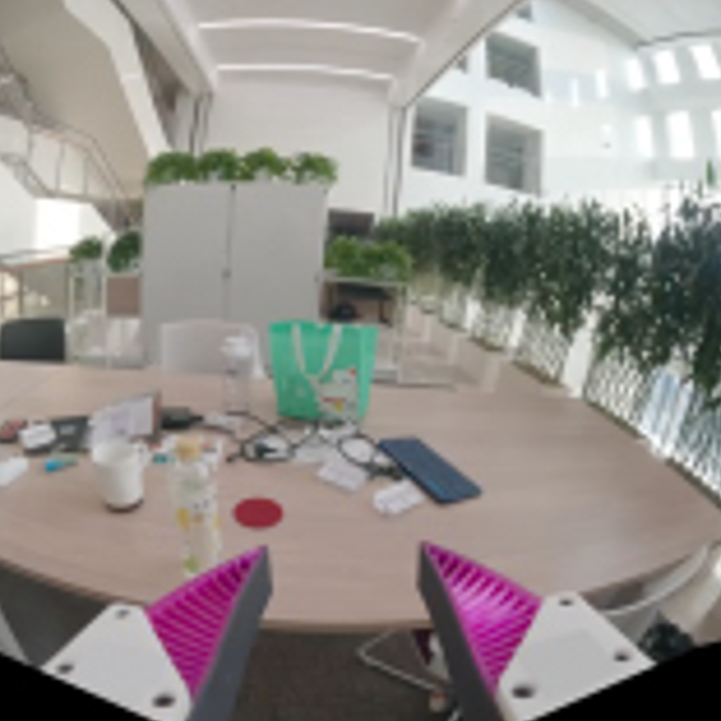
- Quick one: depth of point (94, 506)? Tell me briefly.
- Close to 570 millimeters.
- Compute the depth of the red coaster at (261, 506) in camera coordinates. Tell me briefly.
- Around 667 millimeters.
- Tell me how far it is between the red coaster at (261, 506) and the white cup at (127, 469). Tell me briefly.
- I'd say 245 millimeters.
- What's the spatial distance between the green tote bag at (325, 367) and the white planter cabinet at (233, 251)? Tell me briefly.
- It's about 2483 millimeters.
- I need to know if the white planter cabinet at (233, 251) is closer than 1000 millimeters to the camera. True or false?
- False
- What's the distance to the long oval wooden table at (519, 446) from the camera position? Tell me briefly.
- I'd estimate 1019 millimeters.
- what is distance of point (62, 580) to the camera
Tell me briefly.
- The camera is 388 millimeters from point (62, 580).
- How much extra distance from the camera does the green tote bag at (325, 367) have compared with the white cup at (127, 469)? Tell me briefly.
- That's about 441 millimeters.
